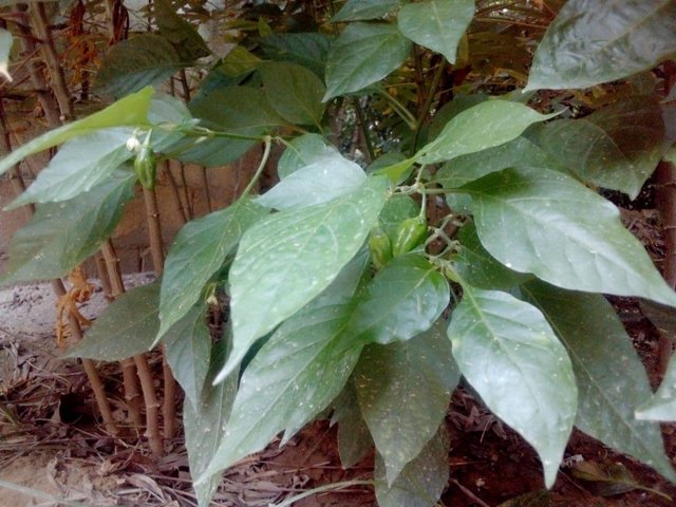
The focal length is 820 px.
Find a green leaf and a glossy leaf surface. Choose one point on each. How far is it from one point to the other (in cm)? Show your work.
Green leaf: at (295, 260), depth ~ 44.5 cm
Glossy leaf surface: at (518, 370), depth ~ 46.0 cm
Offset in the image plane ~ 13.9 cm
Depth offset = 46.0 - 44.5 = 1.5 cm
Distance = sqrt(offset in the image plane**2 + depth offset**2) = sqrt(13.9**2 + 1.5**2) = 14.0 cm
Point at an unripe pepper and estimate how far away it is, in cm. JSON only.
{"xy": [146, 165], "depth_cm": 54.5}
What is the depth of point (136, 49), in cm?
77.1
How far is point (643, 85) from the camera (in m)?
0.736
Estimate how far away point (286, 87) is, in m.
0.714
